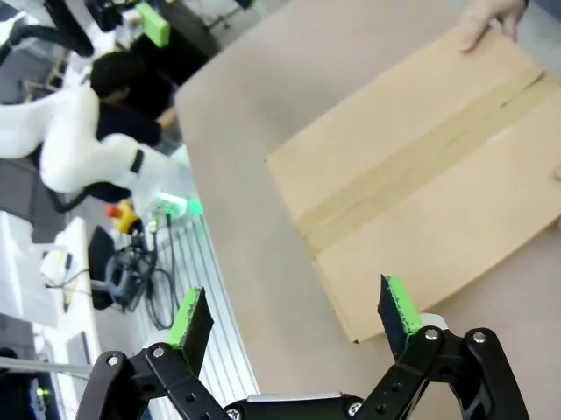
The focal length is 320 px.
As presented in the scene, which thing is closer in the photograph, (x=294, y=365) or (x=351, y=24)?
(x=294, y=365)

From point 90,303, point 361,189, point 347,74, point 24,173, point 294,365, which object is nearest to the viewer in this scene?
point 361,189

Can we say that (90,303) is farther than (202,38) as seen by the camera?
No

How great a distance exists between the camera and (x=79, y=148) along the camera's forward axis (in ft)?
1.645

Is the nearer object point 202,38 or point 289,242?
point 289,242

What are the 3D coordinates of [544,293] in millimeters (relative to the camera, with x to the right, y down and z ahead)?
(309, 90, 275)

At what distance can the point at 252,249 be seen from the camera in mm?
491

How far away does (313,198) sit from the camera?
1.122 feet

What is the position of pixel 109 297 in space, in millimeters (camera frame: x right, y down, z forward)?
(-507, 239, 830)

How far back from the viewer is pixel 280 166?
1.234 ft

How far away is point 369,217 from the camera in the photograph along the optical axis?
30.6cm

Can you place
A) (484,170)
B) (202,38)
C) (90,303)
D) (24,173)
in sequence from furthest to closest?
(24,173), (202,38), (90,303), (484,170)

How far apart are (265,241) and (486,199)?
319mm

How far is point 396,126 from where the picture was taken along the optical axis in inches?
12.55

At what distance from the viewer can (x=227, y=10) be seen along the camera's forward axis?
1.988 metres

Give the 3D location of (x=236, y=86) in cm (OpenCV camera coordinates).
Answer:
(-9.4, -27.3, 62.5)

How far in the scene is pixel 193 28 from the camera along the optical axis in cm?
149.9

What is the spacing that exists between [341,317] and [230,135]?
1.371 feet

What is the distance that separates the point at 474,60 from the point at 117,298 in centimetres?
94.7

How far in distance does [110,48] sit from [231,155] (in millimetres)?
1314

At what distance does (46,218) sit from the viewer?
2879 mm

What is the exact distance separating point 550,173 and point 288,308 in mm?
364

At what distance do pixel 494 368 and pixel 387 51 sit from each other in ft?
1.738
